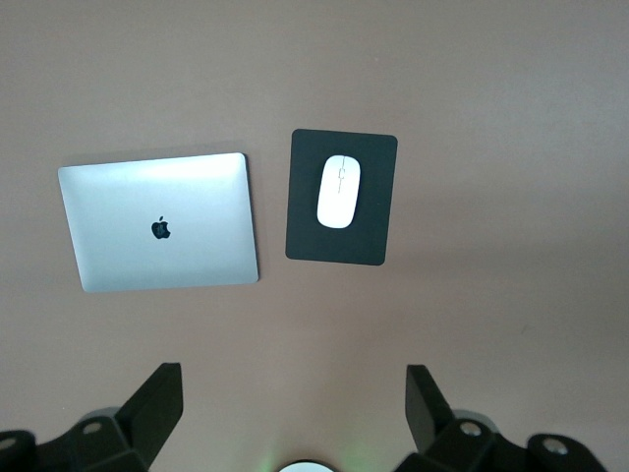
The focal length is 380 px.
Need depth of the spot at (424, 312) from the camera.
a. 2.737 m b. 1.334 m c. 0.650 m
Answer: c
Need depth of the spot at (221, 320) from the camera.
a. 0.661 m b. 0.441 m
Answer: a
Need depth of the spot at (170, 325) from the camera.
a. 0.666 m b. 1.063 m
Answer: a
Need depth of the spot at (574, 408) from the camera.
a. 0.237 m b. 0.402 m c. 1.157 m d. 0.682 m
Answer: d
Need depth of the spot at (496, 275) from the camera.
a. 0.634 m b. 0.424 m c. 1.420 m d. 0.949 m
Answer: a
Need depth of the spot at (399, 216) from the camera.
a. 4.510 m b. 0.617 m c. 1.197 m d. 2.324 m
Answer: b
